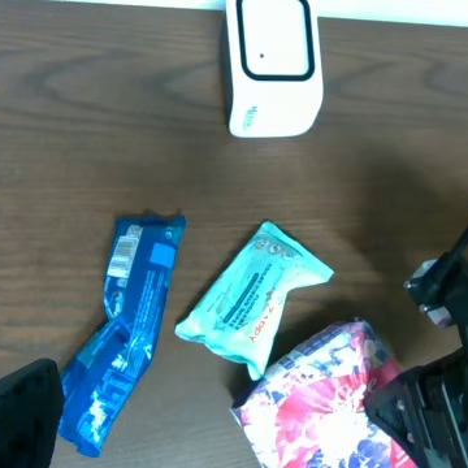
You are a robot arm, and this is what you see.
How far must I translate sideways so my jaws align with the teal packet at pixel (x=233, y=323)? That's 0.9 inches left.
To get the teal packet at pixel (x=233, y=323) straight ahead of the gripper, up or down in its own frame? It's down.
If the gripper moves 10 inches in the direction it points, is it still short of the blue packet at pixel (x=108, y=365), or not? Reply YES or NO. NO
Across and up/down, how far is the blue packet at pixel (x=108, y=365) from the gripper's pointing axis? Move 4.4 inches left and 5.9 inches down.
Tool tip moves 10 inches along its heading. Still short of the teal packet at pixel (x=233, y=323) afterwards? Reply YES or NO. NO
